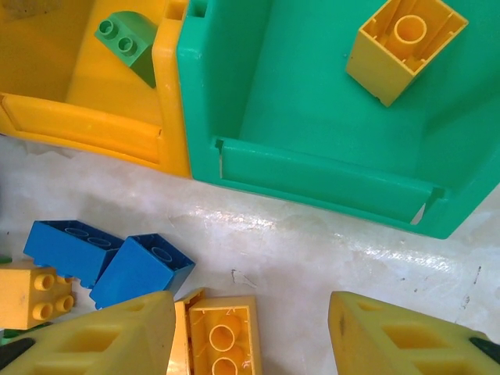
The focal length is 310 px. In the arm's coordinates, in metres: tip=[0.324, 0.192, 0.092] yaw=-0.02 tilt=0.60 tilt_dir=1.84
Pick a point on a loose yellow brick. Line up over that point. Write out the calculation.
Loose yellow brick: pixel (222, 340)
Where the gripper would land: (279, 270)
Error right in the image ~ -0.027 m
Error up in the image ~ -0.033 m
Image right, in the arm's axes = (cos(yaw), sin(yaw)) = (cos(-0.02), sin(-0.02)) = (1.000, -0.020)
Image up, in the arm's axes = (-sin(yaw), cos(yaw)) = (0.020, 1.000)
Move = error right * image right + error up * image up = -0.027 * (1.000, -0.020) + (-0.033) * (0.020, 1.000) = (-0.028, -0.032) m
Target = tip + move = (0.324, 0.192) + (-0.028, -0.032) = (0.296, 0.160) m
Length of the move = sqrt((-0.028)**2 + (-0.032)**2) = 0.043 m
Lined up before the move (within 0.02 m)? 0.043 >= 0.02, so no
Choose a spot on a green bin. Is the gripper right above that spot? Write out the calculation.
Green bin: pixel (313, 172)
Where the gripper would land: (279, 270)
Error right in the image ~ 0.020 m
Error up in the image ~ 0.047 m
Image right, in the arm's axes = (cos(yaw), sin(yaw)) = (cos(-0.02), sin(-0.02)) = (1.000, -0.020)
Image up, in the arm's axes = (-sin(yaw), cos(yaw)) = (0.020, 1.000)
Move = error right * image right + error up * image up = 0.020 * (1.000, -0.020) + 0.047 * (0.020, 1.000) = (0.021, 0.047) m
Target = tip + move = (0.324, 0.192) + (0.021, 0.047) = (0.345, 0.239) m
Length of the move = sqrt(0.021**2 + 0.047**2) = 0.051 m
Lined up (within 0.02 m)? 0.051 >= 0.02, so no
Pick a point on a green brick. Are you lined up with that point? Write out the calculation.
Green brick: pixel (128, 37)
Where the gripper would land: (279, 270)
Error right in the image ~ -0.076 m
Error up in the image ~ 0.125 m
Image right, in the arm's axes = (cos(yaw), sin(yaw)) = (cos(-0.02), sin(-0.02)) = (1.000, -0.020)
Image up, in the arm's axes = (-sin(yaw), cos(yaw)) = (0.020, 1.000)
Move = error right * image right + error up * image up = -0.076 * (1.000, -0.020) + 0.125 * (0.020, 1.000) = (-0.073, 0.127) m
Target = tip + move = (0.324, 0.192) + (-0.073, 0.127) = (0.251, 0.319) m
Length of the move = sqrt((-0.073)**2 + 0.127**2) = 0.146 m
Lined up (within 0.02 m)? 0.146 >= 0.02, so no
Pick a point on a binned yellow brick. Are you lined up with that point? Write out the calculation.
Binned yellow brick: pixel (407, 44)
Where the gripper would land: (279, 270)
Error right in the image ~ 0.060 m
Error up in the image ~ 0.100 m
Image right, in the arm's axes = (cos(yaw), sin(yaw)) = (cos(-0.02), sin(-0.02)) = (1.000, -0.020)
Image up, in the arm's axes = (-sin(yaw), cos(yaw)) = (0.020, 1.000)
Move = error right * image right + error up * image up = 0.060 * (1.000, -0.020) + 0.100 * (0.020, 1.000) = (0.062, 0.099) m
Target = tip + move = (0.324, 0.192) + (0.062, 0.099) = (0.386, 0.291) m
Length of the move = sqrt(0.062**2 + 0.099**2) = 0.117 m
Lined up (within 0.02 m)? 0.117 >= 0.02, so no
